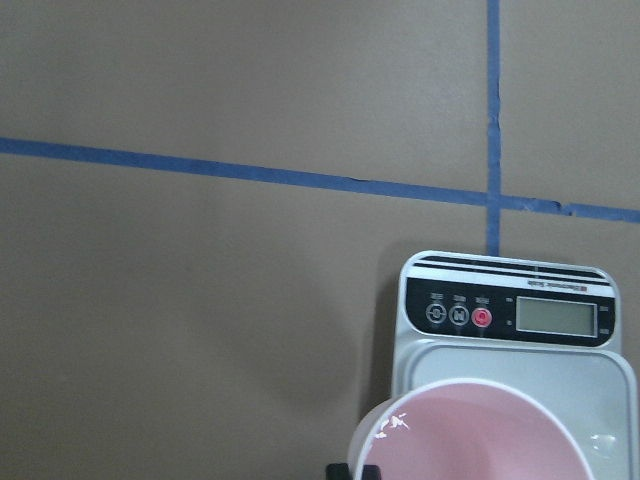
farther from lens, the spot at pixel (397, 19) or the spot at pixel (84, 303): the spot at pixel (397, 19)
